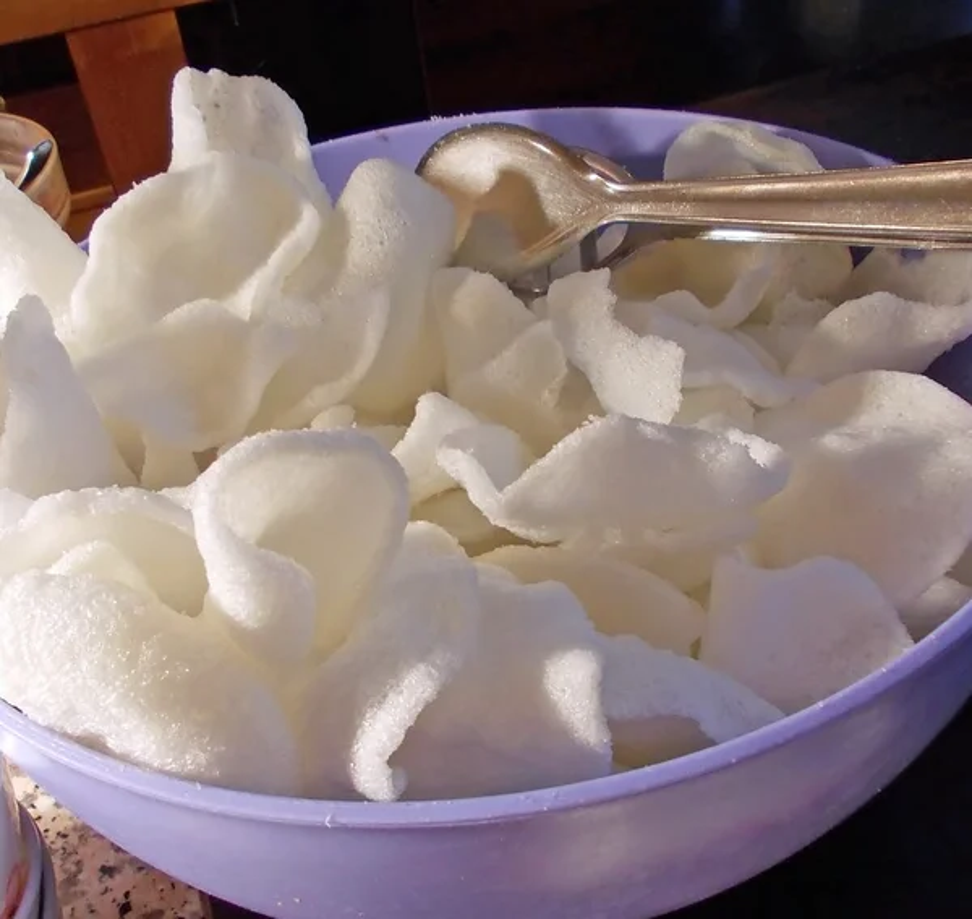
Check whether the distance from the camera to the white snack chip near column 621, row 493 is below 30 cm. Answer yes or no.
no

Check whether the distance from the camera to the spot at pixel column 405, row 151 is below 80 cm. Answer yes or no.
yes

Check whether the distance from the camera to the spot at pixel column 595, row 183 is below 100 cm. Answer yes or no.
yes

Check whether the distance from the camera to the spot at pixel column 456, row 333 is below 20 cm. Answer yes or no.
no

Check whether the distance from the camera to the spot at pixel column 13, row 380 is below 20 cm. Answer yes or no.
no

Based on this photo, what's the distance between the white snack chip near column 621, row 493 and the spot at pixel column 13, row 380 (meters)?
0.141 m

